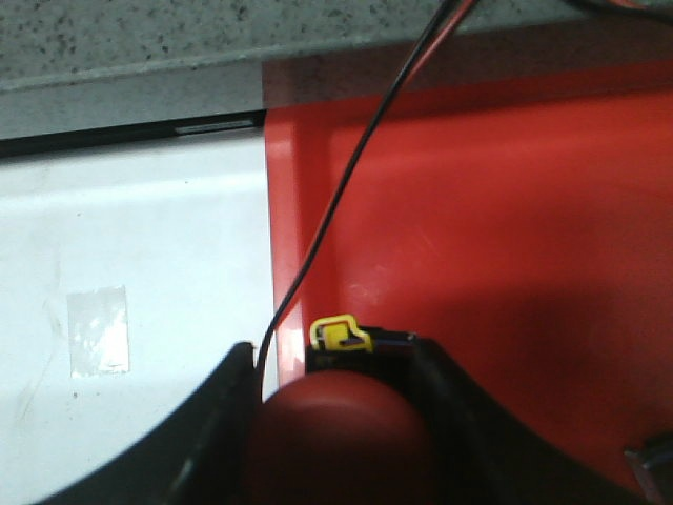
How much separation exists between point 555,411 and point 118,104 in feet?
0.691

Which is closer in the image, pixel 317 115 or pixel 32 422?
pixel 317 115

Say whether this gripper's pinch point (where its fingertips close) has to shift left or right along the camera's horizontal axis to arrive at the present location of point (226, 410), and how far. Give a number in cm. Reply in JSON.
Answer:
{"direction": "left", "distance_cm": 2.0}

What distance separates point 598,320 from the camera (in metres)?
0.222

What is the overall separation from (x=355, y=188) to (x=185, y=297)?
97 mm

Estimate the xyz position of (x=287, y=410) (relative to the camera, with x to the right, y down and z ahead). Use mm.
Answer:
(-8, 31, 93)

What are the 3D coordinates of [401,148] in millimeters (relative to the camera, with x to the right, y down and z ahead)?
(32, -43, 242)

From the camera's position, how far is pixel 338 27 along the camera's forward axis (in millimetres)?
156

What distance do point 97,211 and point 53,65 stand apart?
10.9 cm

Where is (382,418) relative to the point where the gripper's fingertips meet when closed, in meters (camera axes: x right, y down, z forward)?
(0.006, -0.001, -0.025)

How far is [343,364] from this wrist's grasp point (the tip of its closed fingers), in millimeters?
4

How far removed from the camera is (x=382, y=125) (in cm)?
24.4

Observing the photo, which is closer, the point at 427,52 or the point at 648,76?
the point at 427,52

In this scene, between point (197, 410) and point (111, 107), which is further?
point (111, 107)

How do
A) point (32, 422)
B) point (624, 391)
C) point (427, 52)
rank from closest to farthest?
point (427, 52) < point (624, 391) < point (32, 422)

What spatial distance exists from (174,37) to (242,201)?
101 mm

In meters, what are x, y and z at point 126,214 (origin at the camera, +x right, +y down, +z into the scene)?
(-0.103, -0.013, 0.260)

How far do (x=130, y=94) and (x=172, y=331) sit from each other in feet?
0.390

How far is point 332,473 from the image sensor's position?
0.090 metres

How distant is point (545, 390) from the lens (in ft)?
0.725

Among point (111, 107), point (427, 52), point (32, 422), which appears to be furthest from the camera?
point (32, 422)

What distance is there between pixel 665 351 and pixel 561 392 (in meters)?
0.045

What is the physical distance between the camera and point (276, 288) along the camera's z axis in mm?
210

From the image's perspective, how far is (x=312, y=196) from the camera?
224mm

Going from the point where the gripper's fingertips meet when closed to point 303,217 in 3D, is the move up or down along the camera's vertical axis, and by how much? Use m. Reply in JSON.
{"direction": "up", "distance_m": 0.042}

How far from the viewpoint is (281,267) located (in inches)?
8.27

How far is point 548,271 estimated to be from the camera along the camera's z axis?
0.227 m
